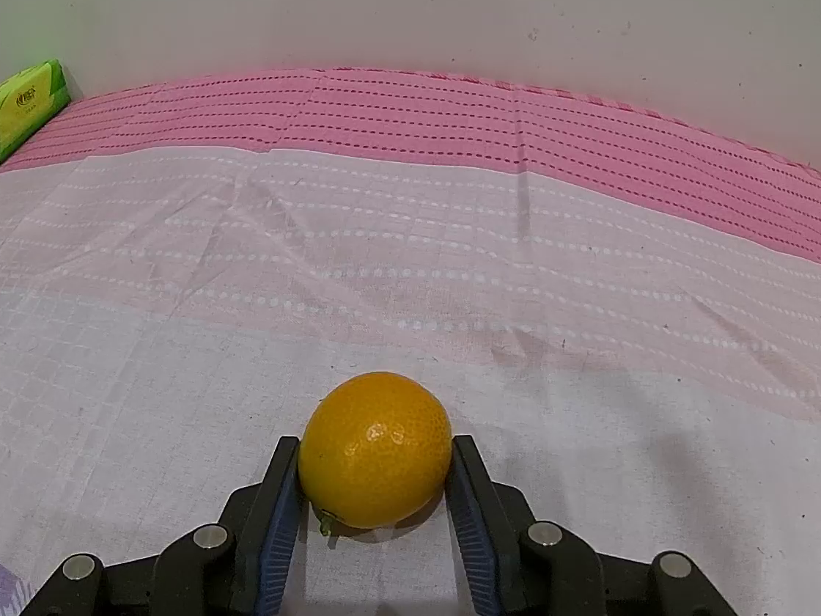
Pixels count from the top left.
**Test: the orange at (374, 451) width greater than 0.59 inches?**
yes

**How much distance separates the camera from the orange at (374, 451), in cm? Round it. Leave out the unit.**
10

